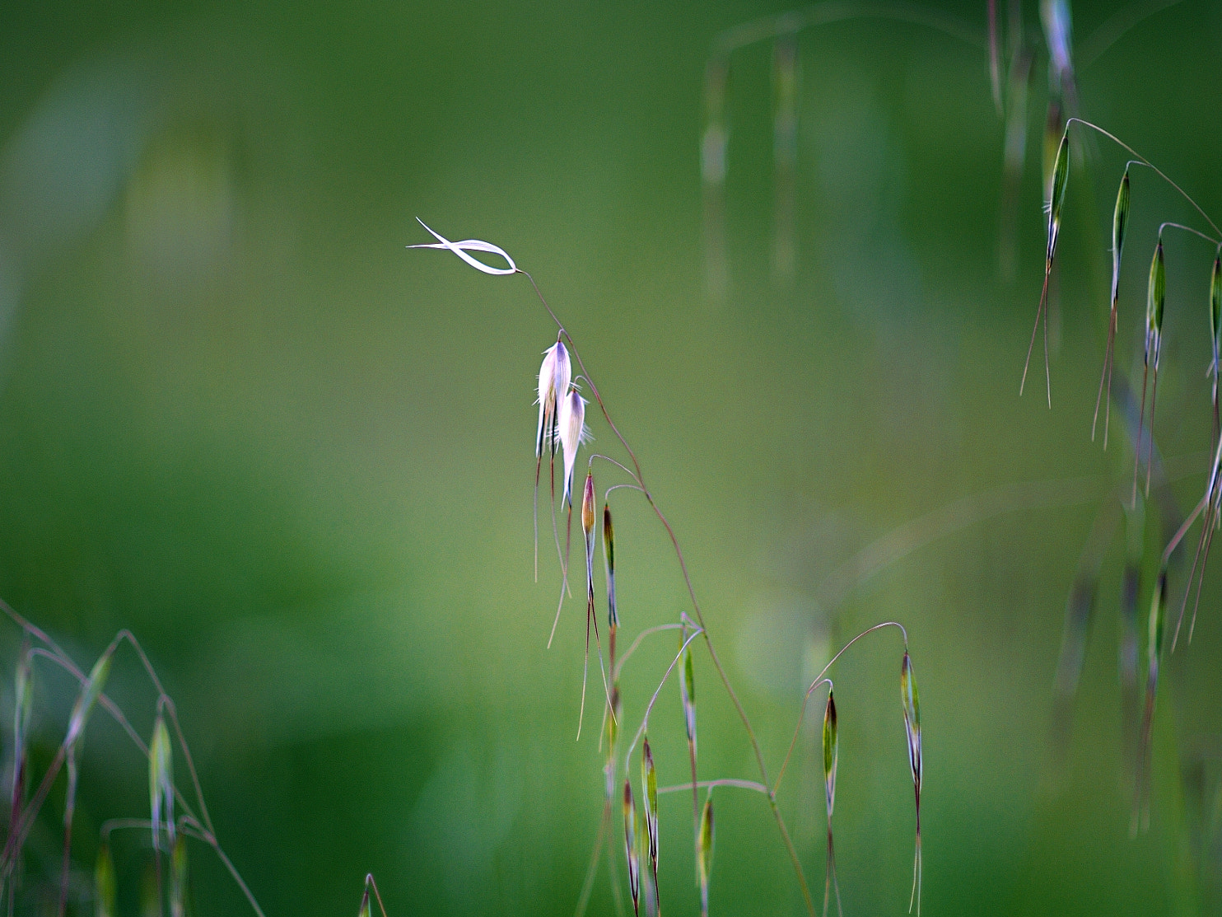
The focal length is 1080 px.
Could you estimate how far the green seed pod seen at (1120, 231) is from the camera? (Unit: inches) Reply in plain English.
From the look of it, the green seed pod seen at (1120, 231) is 7.4 inches from the camera.
